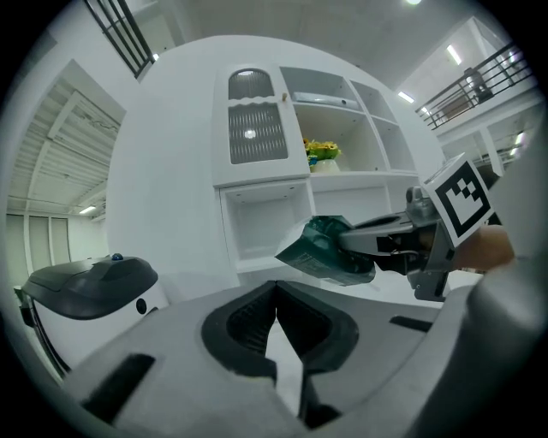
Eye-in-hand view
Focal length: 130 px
Do you have the pack in sight?
yes
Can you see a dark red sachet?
no
